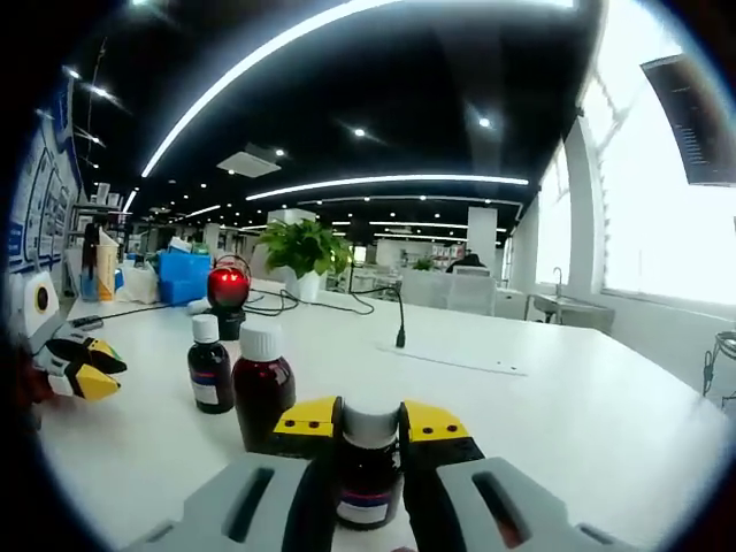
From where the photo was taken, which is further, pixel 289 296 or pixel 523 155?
pixel 523 155

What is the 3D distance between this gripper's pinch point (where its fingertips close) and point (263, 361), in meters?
0.087

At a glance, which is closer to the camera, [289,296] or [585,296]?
[289,296]

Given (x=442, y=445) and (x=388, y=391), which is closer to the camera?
(x=442, y=445)

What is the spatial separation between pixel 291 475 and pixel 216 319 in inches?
8.00

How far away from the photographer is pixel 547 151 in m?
2.489

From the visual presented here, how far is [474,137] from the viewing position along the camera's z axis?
2684 millimetres

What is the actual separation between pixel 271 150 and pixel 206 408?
4201mm

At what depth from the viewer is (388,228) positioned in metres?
5.184

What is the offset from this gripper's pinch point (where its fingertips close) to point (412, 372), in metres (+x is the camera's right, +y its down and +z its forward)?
(0.042, 0.086, 0.243)

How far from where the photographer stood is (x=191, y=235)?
4.908 meters

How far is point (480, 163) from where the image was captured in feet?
10.766

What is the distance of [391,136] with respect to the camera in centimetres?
295.7

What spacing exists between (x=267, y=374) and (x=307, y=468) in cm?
10.1

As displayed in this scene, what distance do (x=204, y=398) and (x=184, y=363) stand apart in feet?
0.465

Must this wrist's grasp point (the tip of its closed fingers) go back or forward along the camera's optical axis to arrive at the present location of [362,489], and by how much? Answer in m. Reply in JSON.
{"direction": "back", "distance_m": 0.040}

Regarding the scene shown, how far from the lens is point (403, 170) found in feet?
12.645

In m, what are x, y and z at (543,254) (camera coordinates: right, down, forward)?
(2.514, -0.449, 3.090)

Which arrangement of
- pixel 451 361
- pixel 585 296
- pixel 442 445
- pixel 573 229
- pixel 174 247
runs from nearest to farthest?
pixel 442 445
pixel 451 361
pixel 174 247
pixel 585 296
pixel 573 229

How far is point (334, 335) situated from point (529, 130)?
3.391 metres

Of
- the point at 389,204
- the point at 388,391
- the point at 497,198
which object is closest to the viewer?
the point at 388,391

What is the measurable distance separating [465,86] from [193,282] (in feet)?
9.376

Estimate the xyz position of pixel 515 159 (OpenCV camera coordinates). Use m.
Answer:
(2.079, -1.901, 2.915)

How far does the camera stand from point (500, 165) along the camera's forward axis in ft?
10.372

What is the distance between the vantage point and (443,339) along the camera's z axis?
1.831 ft

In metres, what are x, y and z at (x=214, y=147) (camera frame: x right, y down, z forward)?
(-2.817, -2.333, 2.947)

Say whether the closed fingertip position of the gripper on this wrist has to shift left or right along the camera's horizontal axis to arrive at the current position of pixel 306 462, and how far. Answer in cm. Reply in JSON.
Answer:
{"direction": "left", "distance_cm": 3.3}
